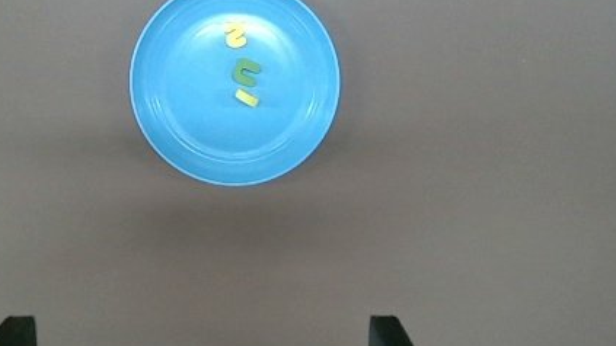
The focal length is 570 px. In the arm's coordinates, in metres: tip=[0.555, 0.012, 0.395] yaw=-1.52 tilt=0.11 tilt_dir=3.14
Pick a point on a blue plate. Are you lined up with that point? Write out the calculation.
Blue plate: at (233, 73)
Where the gripper would land: (232, 100)
Gap right in the picture ≈ 0.002 m
Gap up in the picture ≈ 0.026 m
Picture right, in the arm's axes = (cos(yaw), sin(yaw)) = (cos(-1.52), sin(-1.52)) = (0.051, -0.999)
Picture up, in the arm's axes = (-sin(yaw), cos(yaw)) = (0.999, 0.051)
Move = gap right × picture right + gap up × picture up = 0.002 × (0.051, -0.999) + 0.026 × (0.999, 0.051) = (0.026, -0.001) m
Target = tip + move = (0.555, 0.012) + (0.026, -0.001) = (0.581, 0.011) m
Length of the move = √(0.026² + (-0.001)²) = 0.026 m
Lined up (within 0.02 m)? 0.026 ≥ 0.02, so no
